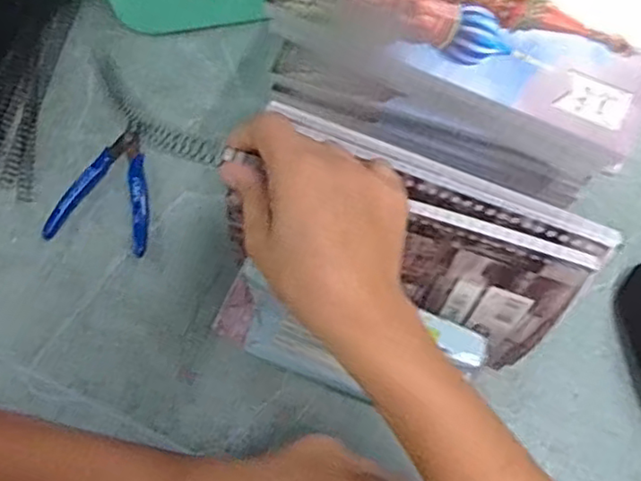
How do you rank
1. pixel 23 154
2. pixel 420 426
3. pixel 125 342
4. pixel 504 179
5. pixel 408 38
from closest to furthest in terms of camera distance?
pixel 420 426 < pixel 408 38 < pixel 504 179 < pixel 125 342 < pixel 23 154

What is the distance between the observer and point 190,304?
0.492 meters

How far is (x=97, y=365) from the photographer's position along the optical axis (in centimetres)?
47.3

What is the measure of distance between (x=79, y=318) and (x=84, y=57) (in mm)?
252

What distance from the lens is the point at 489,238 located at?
0.322 meters

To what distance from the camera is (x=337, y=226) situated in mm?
276

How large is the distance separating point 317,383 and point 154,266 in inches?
6.42

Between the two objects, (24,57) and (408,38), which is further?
(24,57)

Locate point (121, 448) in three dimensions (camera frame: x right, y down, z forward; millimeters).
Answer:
(-115, 120, 353)

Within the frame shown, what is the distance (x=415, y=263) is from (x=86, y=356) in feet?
0.905

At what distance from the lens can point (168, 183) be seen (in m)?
0.525

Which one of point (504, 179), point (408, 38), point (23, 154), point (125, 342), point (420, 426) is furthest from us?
point (23, 154)

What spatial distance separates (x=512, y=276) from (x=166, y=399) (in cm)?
27.1

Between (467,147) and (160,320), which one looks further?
(160,320)

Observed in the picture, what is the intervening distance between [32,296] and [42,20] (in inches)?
10.87

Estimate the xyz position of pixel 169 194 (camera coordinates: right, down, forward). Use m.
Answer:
(-0.128, -0.039, 0.522)

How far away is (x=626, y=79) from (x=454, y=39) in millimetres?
85

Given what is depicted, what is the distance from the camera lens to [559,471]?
1.477 feet

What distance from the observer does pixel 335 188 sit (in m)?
0.277

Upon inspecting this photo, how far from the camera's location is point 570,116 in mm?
308

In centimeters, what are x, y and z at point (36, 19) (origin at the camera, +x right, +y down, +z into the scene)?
(-27.5, -21.4, 58.6)

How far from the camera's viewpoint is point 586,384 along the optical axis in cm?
46.9
